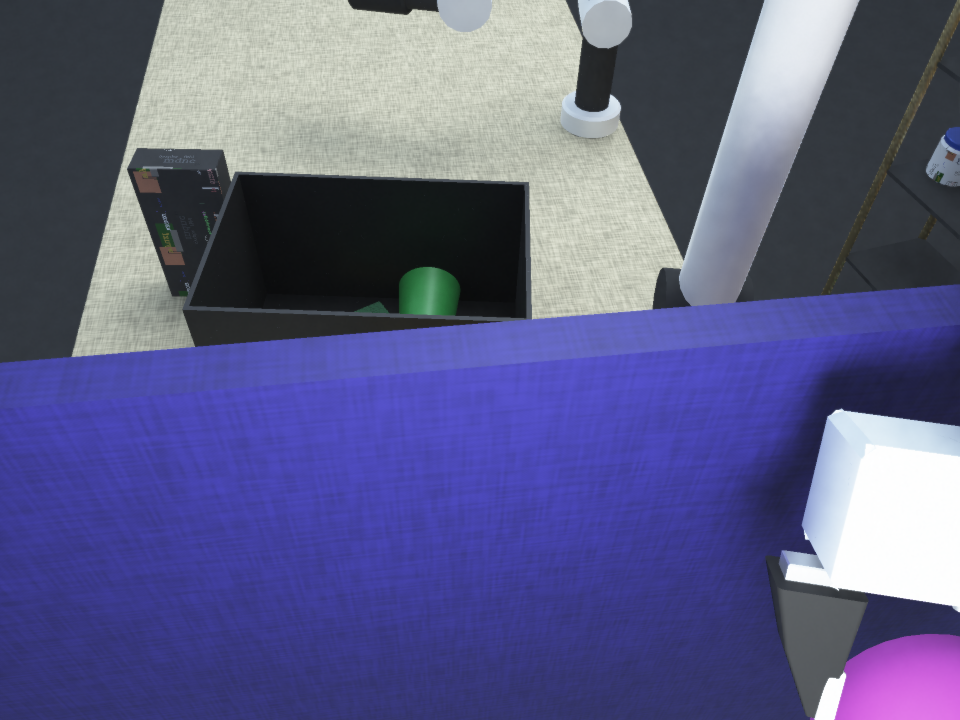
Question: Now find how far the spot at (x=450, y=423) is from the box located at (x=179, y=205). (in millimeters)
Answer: 661 mm

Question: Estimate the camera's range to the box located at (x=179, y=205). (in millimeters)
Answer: 852 mm

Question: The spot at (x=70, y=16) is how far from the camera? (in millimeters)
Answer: 3336 mm

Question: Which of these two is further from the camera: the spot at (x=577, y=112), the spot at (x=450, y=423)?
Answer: the spot at (x=577, y=112)

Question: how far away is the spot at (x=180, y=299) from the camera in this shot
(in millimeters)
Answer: 948 mm

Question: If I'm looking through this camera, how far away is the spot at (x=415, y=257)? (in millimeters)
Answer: 906 mm

